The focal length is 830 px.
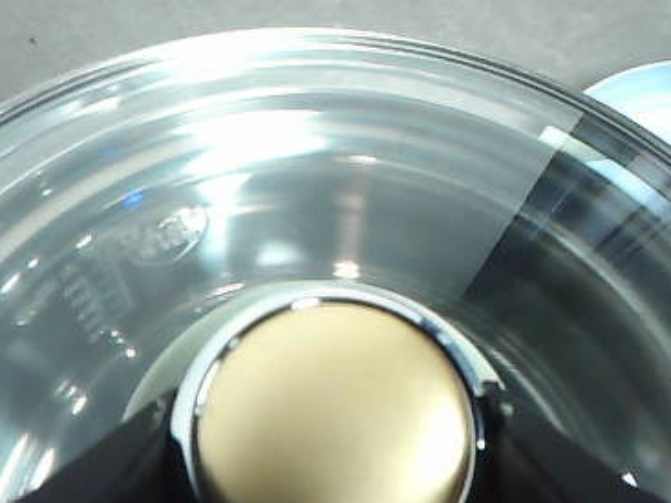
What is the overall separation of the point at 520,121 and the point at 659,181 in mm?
32

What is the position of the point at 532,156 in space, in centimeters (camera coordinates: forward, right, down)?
(18.3, 4.4, -2.1)

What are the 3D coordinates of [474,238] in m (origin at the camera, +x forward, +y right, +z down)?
(0.191, 0.032, -0.003)

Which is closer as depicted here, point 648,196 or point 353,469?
point 353,469

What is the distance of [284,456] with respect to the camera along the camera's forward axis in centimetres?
10.4

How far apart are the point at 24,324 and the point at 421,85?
3.98 inches

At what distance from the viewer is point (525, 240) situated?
0.19m

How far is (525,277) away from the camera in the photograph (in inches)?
7.47

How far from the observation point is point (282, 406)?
4.19 inches

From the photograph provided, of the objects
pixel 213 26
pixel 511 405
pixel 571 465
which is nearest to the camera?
pixel 571 465

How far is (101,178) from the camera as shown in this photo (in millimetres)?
178

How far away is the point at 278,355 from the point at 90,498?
1.15 inches

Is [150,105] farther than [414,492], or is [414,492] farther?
[150,105]

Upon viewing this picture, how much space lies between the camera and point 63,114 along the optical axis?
0.17 meters

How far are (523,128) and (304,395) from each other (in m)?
0.10

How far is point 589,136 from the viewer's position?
0.589 ft

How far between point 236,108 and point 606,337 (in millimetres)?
95

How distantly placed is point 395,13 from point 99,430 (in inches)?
12.28

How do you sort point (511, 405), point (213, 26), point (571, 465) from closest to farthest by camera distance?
point (571, 465) → point (511, 405) → point (213, 26)

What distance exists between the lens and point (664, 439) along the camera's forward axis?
17.8 centimetres

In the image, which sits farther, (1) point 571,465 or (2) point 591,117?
(2) point 591,117

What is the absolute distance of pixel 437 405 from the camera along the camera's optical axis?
4.22 inches

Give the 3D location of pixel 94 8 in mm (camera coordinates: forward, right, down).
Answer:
(432, -126, -127)
